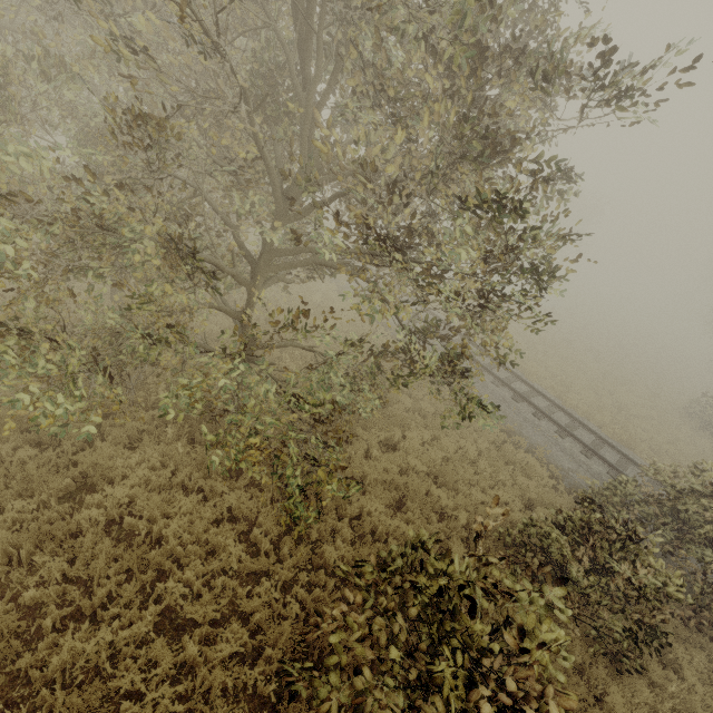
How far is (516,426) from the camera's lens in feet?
42.8

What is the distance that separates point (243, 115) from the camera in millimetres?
4320

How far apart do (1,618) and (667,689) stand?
11.2 m

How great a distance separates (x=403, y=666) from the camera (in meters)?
3.78

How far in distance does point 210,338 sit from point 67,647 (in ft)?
26.9

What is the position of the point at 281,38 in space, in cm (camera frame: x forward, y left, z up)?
(534, 113, 476)

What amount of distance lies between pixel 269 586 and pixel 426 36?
802 centimetres

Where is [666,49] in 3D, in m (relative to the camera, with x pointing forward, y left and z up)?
(3.21, -2.79, 2.76)

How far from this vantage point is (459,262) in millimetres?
4383

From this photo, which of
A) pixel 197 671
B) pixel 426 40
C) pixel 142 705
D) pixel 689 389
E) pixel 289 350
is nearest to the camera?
pixel 426 40

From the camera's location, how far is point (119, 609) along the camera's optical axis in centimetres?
512

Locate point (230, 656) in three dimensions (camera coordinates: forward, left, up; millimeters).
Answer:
(5328, 1890, -4487)

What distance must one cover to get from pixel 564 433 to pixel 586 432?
166 cm

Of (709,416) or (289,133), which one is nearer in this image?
(289,133)

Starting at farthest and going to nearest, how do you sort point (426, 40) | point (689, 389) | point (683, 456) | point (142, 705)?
point (689, 389)
point (683, 456)
point (142, 705)
point (426, 40)

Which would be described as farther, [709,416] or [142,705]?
[709,416]

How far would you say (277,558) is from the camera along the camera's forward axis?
22.1ft

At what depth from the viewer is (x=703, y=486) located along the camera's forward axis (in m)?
8.43

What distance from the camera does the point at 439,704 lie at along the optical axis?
9.77 ft

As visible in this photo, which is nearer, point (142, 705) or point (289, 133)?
point (142, 705)

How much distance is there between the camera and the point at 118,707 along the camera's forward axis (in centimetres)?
454
